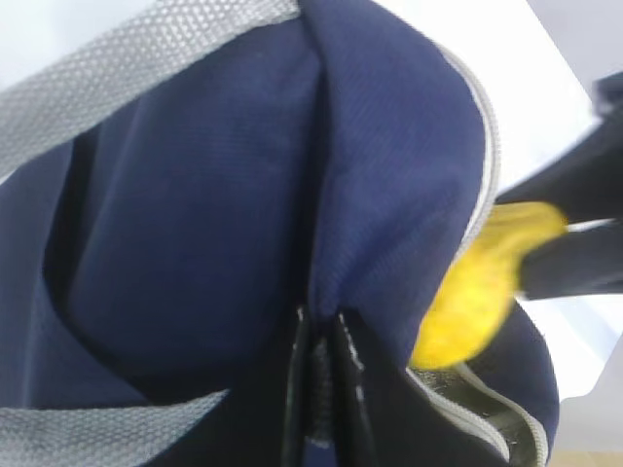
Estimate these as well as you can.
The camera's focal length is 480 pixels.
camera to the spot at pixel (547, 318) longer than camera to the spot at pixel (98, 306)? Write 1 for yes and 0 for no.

1

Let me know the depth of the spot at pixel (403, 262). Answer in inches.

The camera sees the spot at pixel (403, 262) at a depth of 4.5 inches.

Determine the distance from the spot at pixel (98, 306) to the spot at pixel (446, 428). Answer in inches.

The Euclidean distance from the spot at pixel (98, 306) to the spot at pixel (446, 428) measures 3.3 inches.

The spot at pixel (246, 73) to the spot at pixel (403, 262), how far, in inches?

Measured in 3D, the distance from the spot at pixel (246, 73) to the spot at pixel (403, 262) is 2.2 inches.

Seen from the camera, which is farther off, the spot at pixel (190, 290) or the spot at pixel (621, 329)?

Given the spot at pixel (190, 290) and the spot at pixel (621, 329), the farther one from the lens is the spot at pixel (621, 329).

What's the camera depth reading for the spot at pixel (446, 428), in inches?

The spot at pixel (446, 428) sits 2.7 inches from the camera.

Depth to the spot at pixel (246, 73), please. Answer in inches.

In camera coordinates, the spot at pixel (246, 73) has a depth of 4.1 inches.

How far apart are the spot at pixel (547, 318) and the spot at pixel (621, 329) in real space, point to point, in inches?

Between the spot at pixel (547, 318) and the spot at pixel (621, 329), the distance is 5.4 inches.

